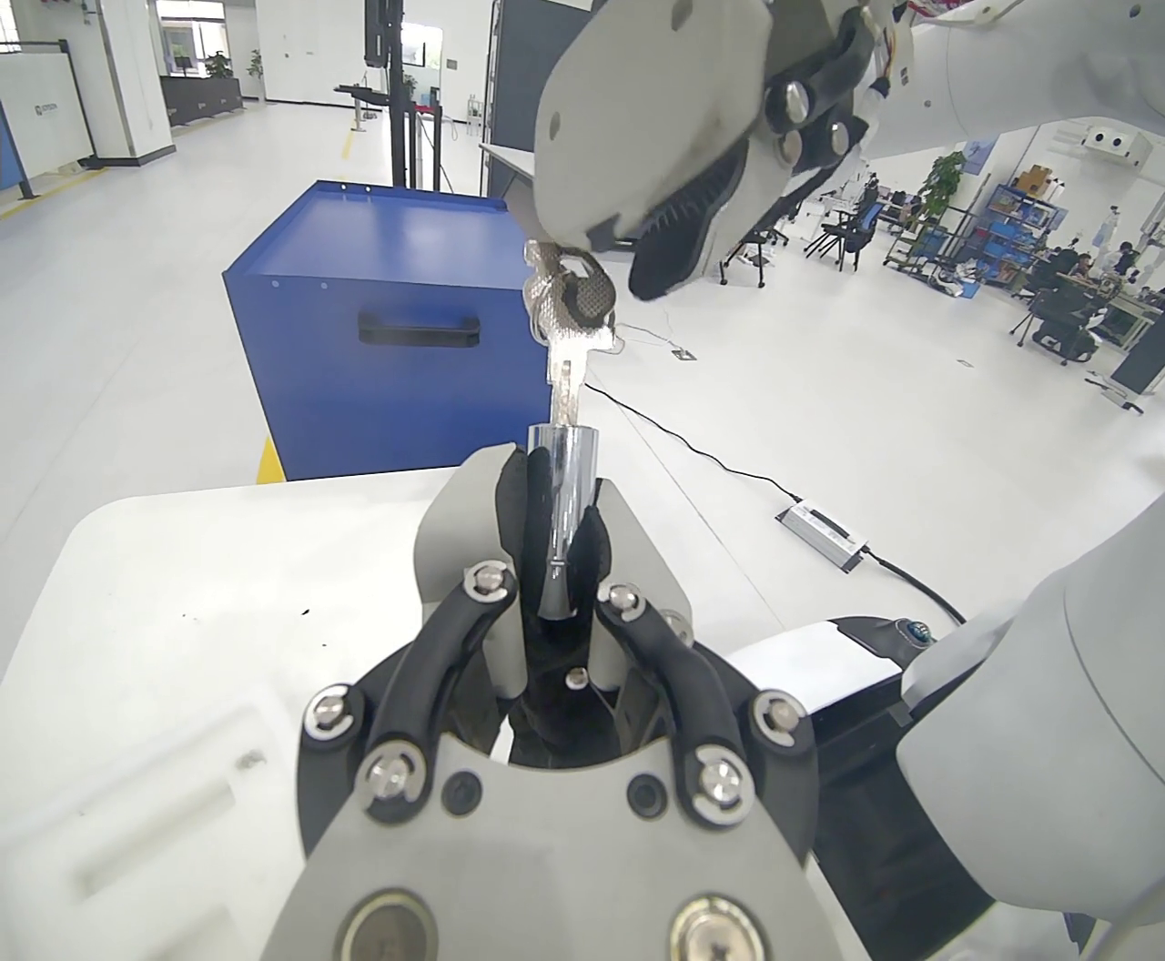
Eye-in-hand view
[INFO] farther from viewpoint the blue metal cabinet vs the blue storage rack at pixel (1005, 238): the blue storage rack
